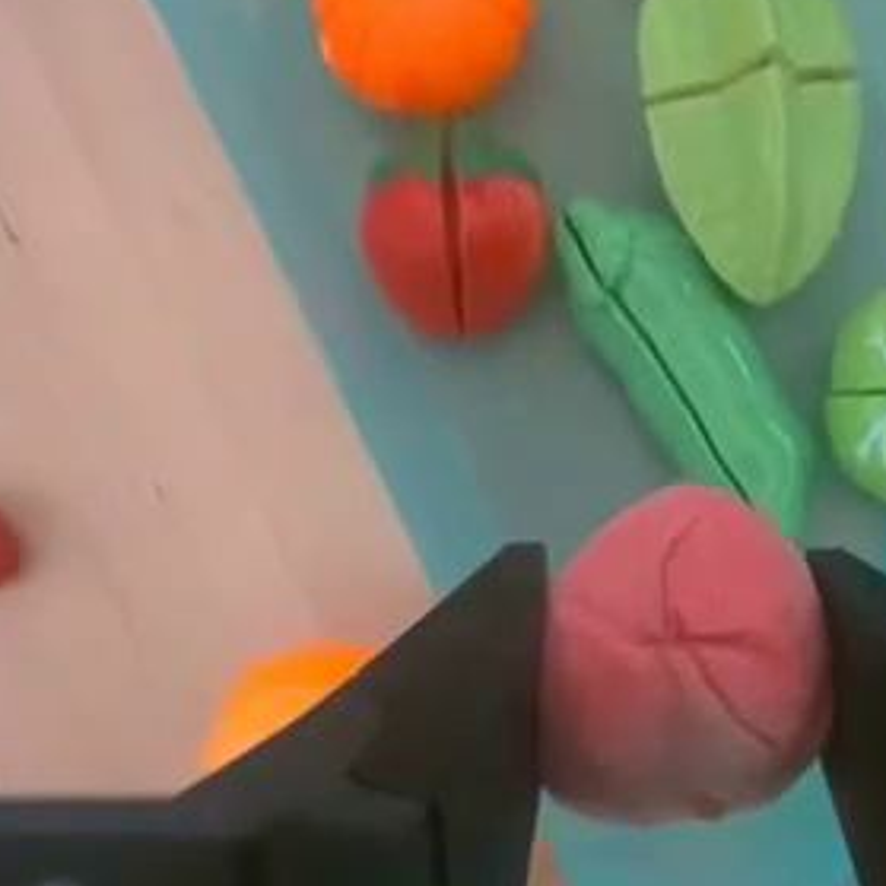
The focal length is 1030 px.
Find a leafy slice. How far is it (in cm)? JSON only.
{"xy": [754, 112], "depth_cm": 22.3}
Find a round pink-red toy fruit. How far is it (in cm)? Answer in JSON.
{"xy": [681, 655], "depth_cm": 9.0}
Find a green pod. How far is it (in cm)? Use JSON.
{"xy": [677, 354], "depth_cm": 23.1}
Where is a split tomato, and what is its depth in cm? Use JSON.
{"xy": [458, 239], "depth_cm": 22.4}
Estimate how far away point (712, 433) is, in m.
0.229
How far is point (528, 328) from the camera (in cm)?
26.2
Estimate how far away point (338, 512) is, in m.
0.262
